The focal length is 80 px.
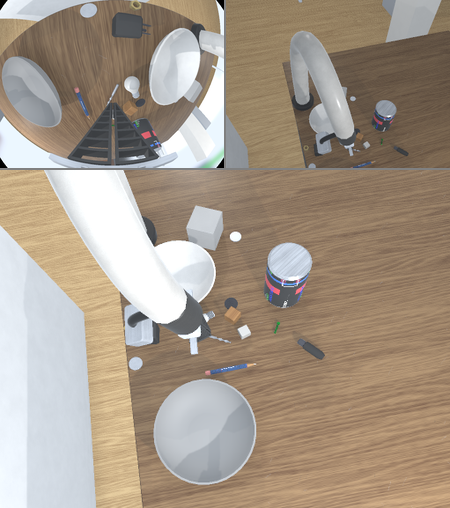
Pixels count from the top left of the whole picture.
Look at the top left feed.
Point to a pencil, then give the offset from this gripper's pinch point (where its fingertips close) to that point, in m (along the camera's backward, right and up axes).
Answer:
(81, 101), offset (-0.033, -0.061, -0.002)

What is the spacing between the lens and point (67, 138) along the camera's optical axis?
0.803 feet

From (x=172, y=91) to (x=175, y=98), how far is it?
18 mm

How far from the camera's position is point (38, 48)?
0.095m

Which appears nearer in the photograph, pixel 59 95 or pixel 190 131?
pixel 59 95

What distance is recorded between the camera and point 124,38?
0.115 m

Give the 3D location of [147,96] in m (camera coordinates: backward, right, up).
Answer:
(-0.183, 0.083, -0.028)

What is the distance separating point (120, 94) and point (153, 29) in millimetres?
140

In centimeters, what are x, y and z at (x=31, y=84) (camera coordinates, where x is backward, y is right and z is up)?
(-11.8, -17.3, -0.1)

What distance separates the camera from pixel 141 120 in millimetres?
215

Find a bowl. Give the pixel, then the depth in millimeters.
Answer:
(174, 66), 150 millimeters

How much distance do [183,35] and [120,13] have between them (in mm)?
117

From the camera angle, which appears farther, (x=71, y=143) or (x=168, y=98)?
(x=71, y=143)

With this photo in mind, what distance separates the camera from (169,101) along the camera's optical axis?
0.147 meters

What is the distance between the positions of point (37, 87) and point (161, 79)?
0.872 feet

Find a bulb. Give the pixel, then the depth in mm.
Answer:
[132, 86], 129 mm

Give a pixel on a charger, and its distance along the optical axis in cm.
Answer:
[128, 26], 7.7 cm

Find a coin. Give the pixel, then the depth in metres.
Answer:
(140,102), 0.188 metres

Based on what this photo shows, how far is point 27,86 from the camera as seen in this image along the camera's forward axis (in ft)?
0.387

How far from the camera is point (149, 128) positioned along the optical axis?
0.192m

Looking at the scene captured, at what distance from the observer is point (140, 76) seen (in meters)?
0.153

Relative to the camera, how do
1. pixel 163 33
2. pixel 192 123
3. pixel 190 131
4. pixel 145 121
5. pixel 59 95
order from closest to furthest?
1. pixel 163 33
2. pixel 59 95
3. pixel 145 121
4. pixel 190 131
5. pixel 192 123

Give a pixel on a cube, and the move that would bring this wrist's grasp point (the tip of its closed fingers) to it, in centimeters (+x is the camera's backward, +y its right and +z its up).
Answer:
(130, 108), offset (-4.2, 3.6, -1.7)
